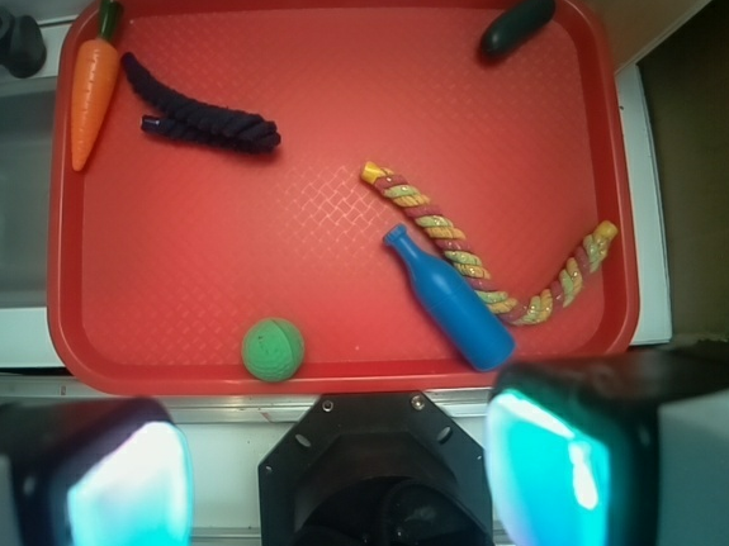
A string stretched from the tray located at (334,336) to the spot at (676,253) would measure 26.7 centimetres.
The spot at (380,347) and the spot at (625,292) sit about 17.8 centimetres from each other.
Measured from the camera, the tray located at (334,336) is 29.3 centimetres away.
